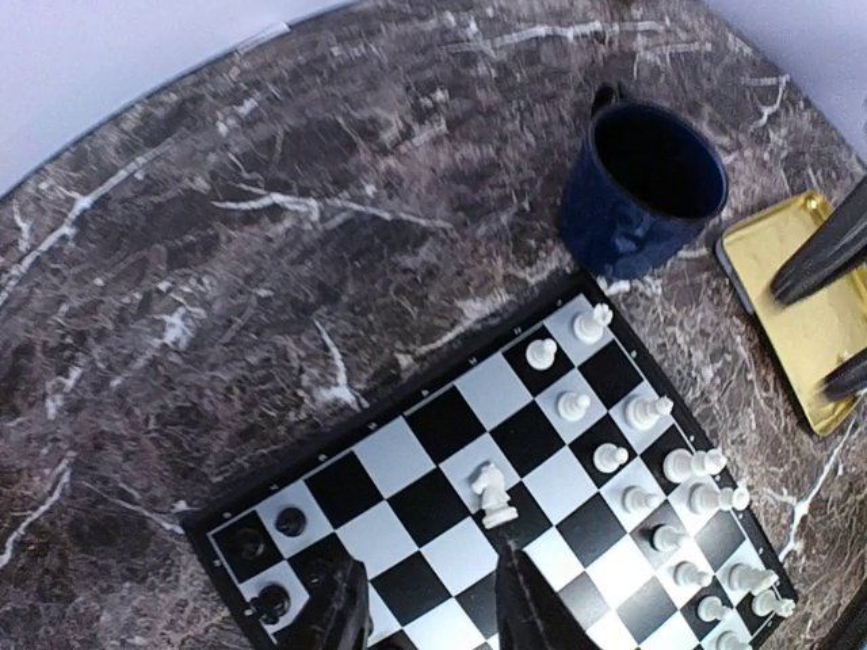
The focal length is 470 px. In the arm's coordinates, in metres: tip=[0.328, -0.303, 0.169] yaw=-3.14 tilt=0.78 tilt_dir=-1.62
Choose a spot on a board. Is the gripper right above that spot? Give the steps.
Board: at (384, 493)
Where the gripper would land: (418, 528)
Error right in the picture ≈ -0.018 m
Error up in the picture ≈ 0.018 m
Picture right, in the arm's axes = (cos(yaw), sin(yaw)) = (cos(-3.14), sin(-3.14)) = (-1.000, -0.002)
Picture up, in the arm's axes = (-sin(yaw), cos(yaw)) = (0.002, -1.000)
Move = error right × picture right + error up × picture up = -0.018 × (-1.000, -0.002) + 0.018 × (0.002, -1.000) = (0.018, -0.018) m
New position = tip + move = (0.328, -0.303) + (0.018, -0.018) = (0.346, -0.321) m
Distance to move = √(0.018² + (-0.018)²) = 0.025 m
Lined up (within 0.02 m)? 0.025 ≥ 0.02, so no
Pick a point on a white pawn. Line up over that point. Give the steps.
White pawn: at (588, 325)
Where the gripper would land: (418, 528)
Error right in the picture ≈ 0.097 m
Error up in the picture ≈ 0.107 m
Picture right, in the arm's axes = (cos(yaw), sin(yaw)) = (cos(-3.14), sin(-3.14)) = (-1.000, -0.002)
Picture up, in the arm's axes = (-sin(yaw), cos(yaw)) = (0.002, -1.000)
Move = error right × picture right + error up × picture up = 0.097 × (-1.000, -0.002) + 0.107 × (0.002, -1.000) = (-0.097, -0.107) m
New position = tip + move = (0.328, -0.303) + (-0.097, -0.107) = (0.231, -0.410) m
Distance to move = √((-0.097)² + (-0.107)²) = 0.144 m
Lined up to begin with (within 0.02 m)? 0.144 ≥ 0.02, so no
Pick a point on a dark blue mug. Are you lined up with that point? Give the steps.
Dark blue mug: at (648, 183)
Where the gripper would land: (418, 528)
Error right in the picture ≈ 0.160 m
Error up in the picture ≈ 0.211 m
Picture right, in the arm's axes = (cos(yaw), sin(yaw)) = (cos(-3.14), sin(-3.14)) = (-1.000, -0.002)
Picture up, in the arm's axes = (-sin(yaw), cos(yaw)) = (0.002, -1.000)
Move = error right × picture right + error up × picture up = 0.160 × (-1.000, -0.002) + 0.211 × (0.002, -1.000) = (-0.160, -0.211) m
New position = tip + move = (0.328, -0.303) + (-0.160, -0.211) = (0.168, -0.514) m
Distance to move = √((-0.160)² + (-0.211)²) = 0.265 m
Lined up (within 0.02 m)? 0.265 ≥ 0.02, so no
